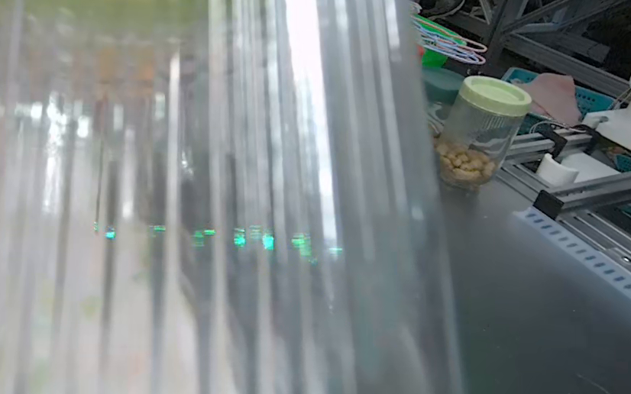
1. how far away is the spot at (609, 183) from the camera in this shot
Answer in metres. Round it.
about 0.88 m
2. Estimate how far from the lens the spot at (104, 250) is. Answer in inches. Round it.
about 2 in
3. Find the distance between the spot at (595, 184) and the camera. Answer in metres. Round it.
about 0.87 m
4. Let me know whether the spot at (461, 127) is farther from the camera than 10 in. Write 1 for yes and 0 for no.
1
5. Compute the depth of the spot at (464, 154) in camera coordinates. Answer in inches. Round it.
about 30 in
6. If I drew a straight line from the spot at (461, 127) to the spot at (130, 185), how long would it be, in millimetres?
about 729 mm
